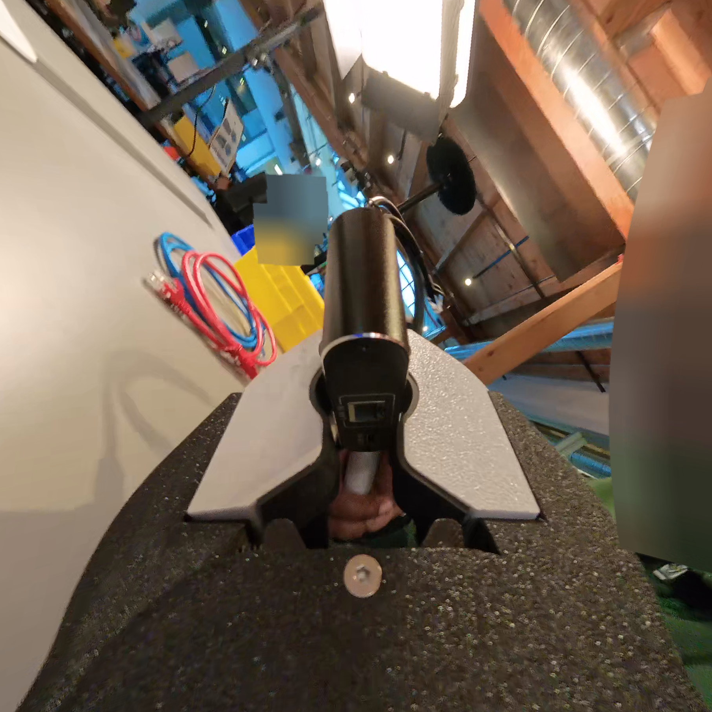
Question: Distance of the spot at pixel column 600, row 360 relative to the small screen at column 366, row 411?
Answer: About 430.0 centimetres

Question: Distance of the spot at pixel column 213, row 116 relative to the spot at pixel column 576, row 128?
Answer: About 522.1 centimetres

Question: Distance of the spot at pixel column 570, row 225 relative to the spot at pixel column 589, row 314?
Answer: About 71.9 centimetres

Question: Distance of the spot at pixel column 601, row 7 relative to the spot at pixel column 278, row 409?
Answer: About 306.1 centimetres

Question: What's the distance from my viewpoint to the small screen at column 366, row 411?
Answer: About 9.4 centimetres

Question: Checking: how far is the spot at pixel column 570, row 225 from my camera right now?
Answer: About 214.6 centimetres

